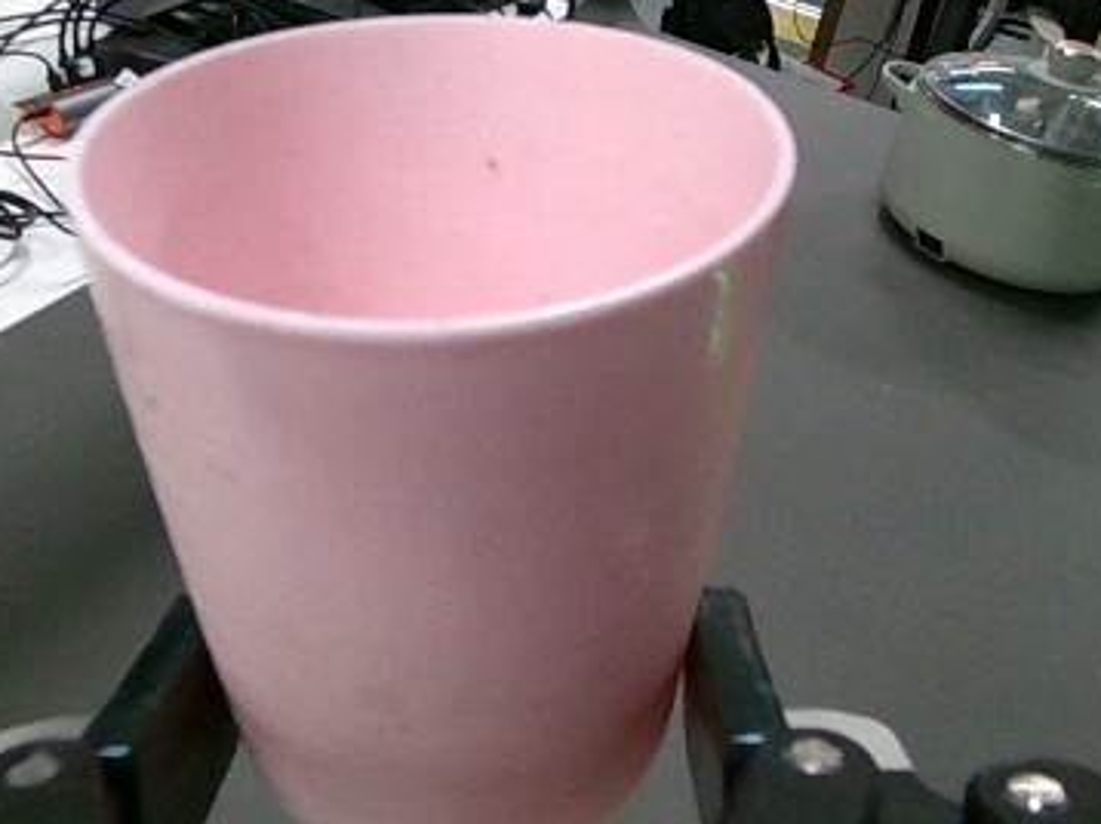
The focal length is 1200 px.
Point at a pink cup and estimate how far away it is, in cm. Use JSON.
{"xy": [435, 269], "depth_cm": 16.1}
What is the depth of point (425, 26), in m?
0.149
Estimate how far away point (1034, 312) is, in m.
1.013
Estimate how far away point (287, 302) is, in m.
0.152
